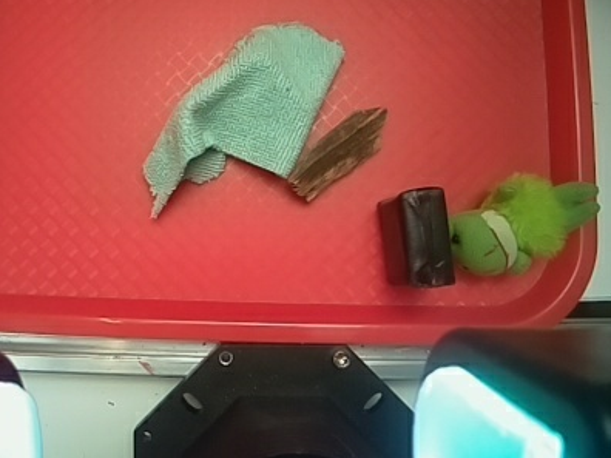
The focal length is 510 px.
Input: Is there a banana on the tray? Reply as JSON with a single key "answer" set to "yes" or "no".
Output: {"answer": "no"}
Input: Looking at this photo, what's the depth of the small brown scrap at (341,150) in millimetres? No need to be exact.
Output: 293
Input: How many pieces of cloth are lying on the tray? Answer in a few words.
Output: Just one cloth
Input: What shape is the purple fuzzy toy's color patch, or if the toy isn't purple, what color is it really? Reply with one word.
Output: Green
